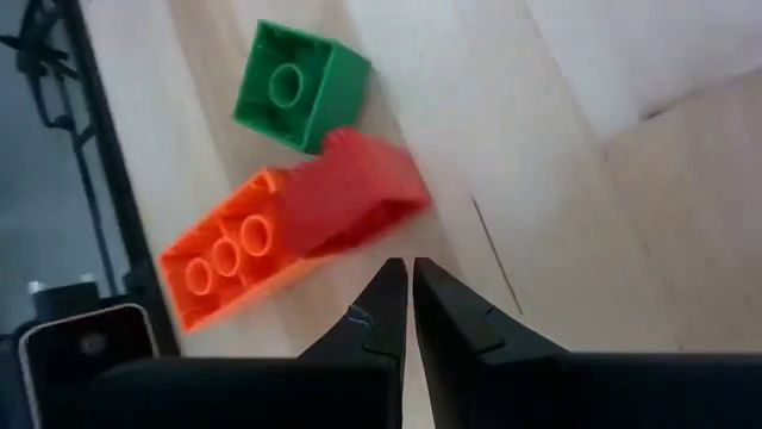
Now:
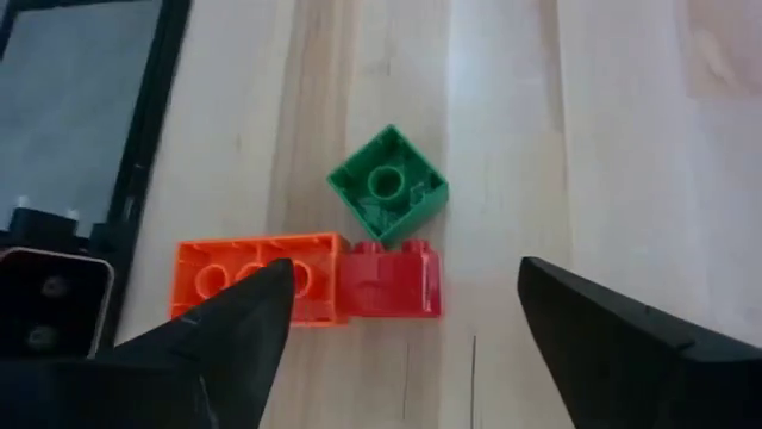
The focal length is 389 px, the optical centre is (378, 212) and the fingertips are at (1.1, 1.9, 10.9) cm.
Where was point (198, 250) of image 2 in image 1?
[178, 255]
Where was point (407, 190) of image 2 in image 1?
[315, 80]
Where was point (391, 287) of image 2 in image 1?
[335, 192]
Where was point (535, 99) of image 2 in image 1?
out of view
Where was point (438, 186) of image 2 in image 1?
[331, 53]
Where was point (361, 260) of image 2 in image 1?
[300, 181]
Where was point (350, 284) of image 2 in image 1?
[299, 210]
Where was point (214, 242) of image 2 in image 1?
[183, 239]
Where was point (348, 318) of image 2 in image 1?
[310, 248]
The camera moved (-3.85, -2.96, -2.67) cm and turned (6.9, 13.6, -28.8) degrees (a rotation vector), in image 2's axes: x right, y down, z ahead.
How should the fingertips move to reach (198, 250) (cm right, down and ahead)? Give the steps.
Same point in image 1: (178, 255)
Lens distortion: small
Corrected for the turn = (178, 255) rotated by (-6.9, -13.6, 28.8) degrees = (37, 166)
Parallax in x = 37 − 198 = -161 px
Pixels from centre = 37 − 378 = -341 px
Depth = (focal length × move right − pixels from centre × move ahead) ÷ parallax = (389 × (-3.85) − (-341) × (-2.67)) ÷ (-161) = (-1497.65 − 910.47) ÷ (-161) = -2408.12 ÷ (-161) = 15.0 cm
Right of the camera = (x − centre x) × depth ÷ focal length = (198 − 378) × 15.0 ÷ 389 = -6.9 cm
Down from the camera = (y − centre y) × depth ÷ focal length = (250 − 212) × 15.0 ÷ 389 = 1.5 cm
From the fingertips = (right, down, depth) − fingertips = (-6.9, 1.5, 15.0) − (1.1, 1.9, 10.9) = (-8.0, -0.4, 4.1) cm
Between the fingers? no
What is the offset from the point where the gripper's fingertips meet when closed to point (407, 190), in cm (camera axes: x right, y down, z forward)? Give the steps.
Same point in image 1: (315, 80)
Lens distortion: small
Corrected for the turn = (315, 80) rotated by (-6.9, -13.6, 28.8) degrees = (286, 87)
Parallax in x = 286 − 407 = -121 px
Pixels from centre = 286 − 378 = -92 px
Depth = (focal length × move right − pixels from centre × move ahead) ÷ parallax = (389 × (-3.85) − (-92) × (-2.67)) ÷ (-121) = (-1497.65 − 245.64) ÷ (-121) = -1743.29 ÷ (-121) = 14.4 cm
Right of the camera = (x − centre x) × depth ÷ focal length = (407 − 378) × 14.4 ÷ 389 = 1.1 cm
Down from the camera = (y − centre y) × depth ÷ focal length = (190 − 212) × 14.4 ÷ 389 = -0.8 cm
From the fingertips = (right, down, depth) − fingertips = (1.1, -0.8, 14.4) − (1.1, 1.9, 10.9) = (0.0, -2.7, 3.5) cm
Between the fingers? no
